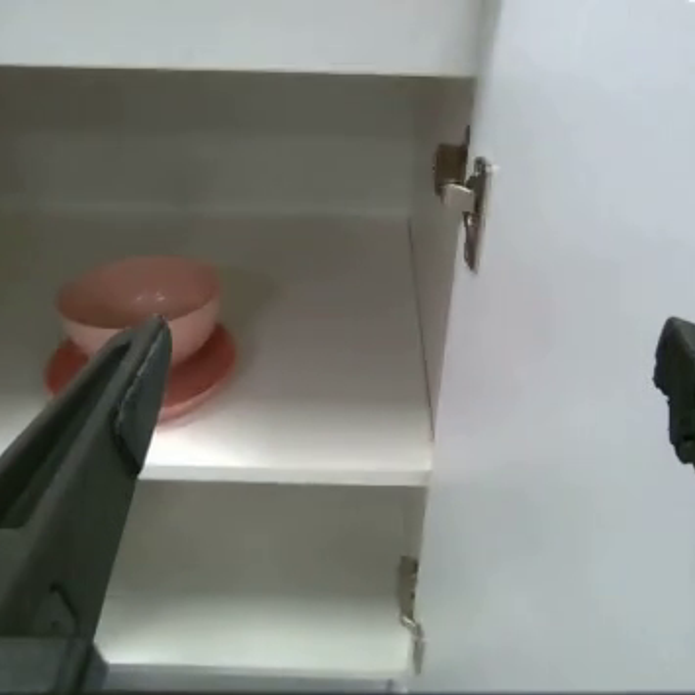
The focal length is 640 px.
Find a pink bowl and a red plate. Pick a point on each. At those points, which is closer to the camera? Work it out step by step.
Pink bowl: pixel (143, 286), depth ~ 61.3 cm
Red plate: pixel (200, 374), depth ~ 54.7 cm
Depths: 54.7 < 61.3
Closer to the camera: red plate
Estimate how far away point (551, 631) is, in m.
0.268
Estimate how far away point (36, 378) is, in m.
0.564
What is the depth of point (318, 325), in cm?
62.4
